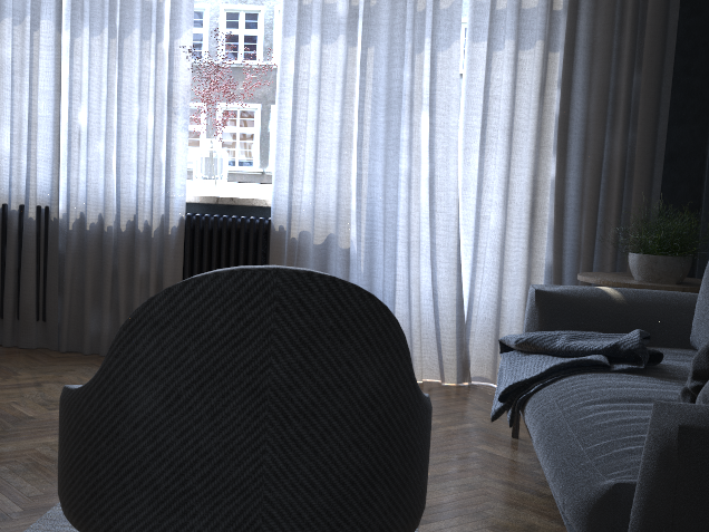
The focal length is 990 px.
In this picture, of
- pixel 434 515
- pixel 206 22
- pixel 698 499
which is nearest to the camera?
pixel 698 499

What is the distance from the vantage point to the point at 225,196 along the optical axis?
4996 mm

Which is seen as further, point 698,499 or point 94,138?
point 94,138

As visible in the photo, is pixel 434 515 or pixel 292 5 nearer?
pixel 434 515

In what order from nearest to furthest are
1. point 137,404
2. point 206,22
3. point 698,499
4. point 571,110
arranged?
point 137,404, point 698,499, point 571,110, point 206,22

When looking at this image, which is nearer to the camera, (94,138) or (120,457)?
(120,457)

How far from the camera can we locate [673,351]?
134 inches

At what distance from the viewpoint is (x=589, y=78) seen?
4697 mm

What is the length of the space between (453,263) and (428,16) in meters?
1.17

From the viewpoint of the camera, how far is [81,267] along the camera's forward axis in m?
4.96

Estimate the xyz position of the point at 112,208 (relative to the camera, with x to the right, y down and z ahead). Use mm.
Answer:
(-1209, -290, 4879)

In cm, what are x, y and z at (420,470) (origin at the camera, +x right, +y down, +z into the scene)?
(11, 34, 163)

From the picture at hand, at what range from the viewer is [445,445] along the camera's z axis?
3.62 meters

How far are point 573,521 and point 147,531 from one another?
3.07 ft

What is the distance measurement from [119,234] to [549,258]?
2100 mm

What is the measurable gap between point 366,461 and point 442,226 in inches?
130

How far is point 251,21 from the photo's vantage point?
17.0 feet

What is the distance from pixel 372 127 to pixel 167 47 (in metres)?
1.09

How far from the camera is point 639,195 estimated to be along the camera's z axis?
4672mm

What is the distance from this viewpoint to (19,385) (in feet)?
13.7

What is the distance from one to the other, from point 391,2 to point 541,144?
0.97m

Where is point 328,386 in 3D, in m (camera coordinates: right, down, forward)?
(-0.04, 0.17, 1.42)

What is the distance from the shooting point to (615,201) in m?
4.67
